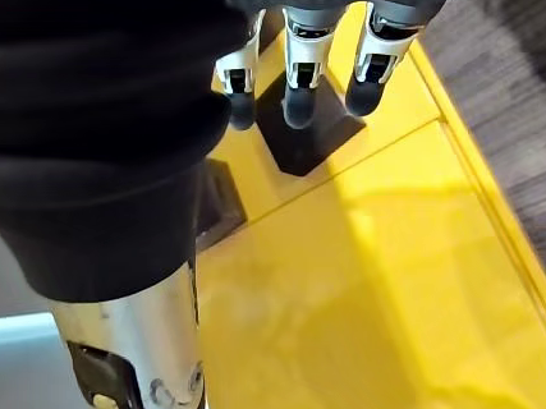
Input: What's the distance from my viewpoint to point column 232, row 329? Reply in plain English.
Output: Approximately 55.8 cm.
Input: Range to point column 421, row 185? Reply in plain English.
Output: Somewhere near 42.5 cm.
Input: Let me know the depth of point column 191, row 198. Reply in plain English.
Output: Around 6.3 cm.
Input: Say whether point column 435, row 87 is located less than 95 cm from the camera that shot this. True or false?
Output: true
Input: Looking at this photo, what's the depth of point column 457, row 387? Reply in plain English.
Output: 39.1 cm.
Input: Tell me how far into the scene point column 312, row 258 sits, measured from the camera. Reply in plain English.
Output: About 49.1 cm from the camera.
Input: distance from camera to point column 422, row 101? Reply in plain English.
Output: Roughly 43.1 cm from the viewpoint.
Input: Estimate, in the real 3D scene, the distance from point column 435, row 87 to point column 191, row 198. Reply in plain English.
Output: Estimated: 42.7 cm.
